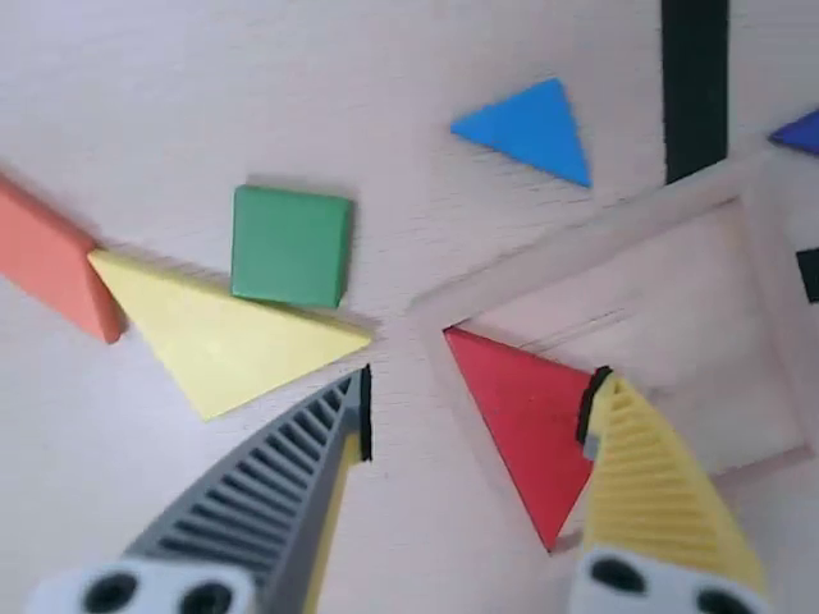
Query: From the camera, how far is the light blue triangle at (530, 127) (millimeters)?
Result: 166 millimeters
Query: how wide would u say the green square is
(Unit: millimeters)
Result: 35 millimeters
